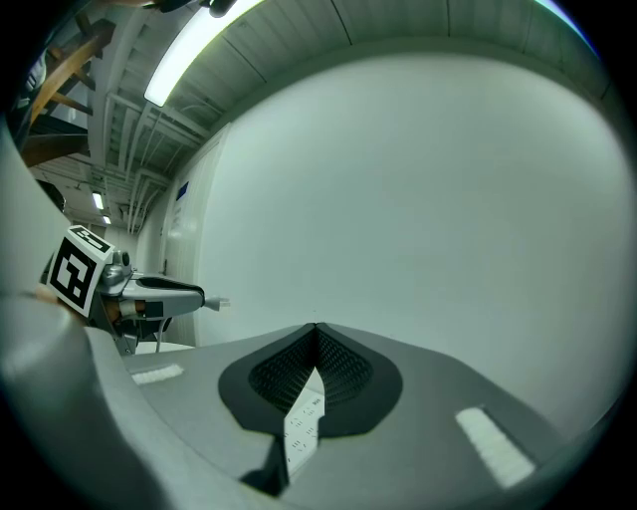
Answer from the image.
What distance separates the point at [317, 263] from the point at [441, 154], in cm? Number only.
43.3
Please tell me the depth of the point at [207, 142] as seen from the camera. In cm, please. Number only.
92.8
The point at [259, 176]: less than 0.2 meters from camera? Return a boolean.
false
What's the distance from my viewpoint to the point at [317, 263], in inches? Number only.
15.0
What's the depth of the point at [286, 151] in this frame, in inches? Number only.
18.9
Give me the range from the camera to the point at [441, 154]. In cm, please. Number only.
27.6
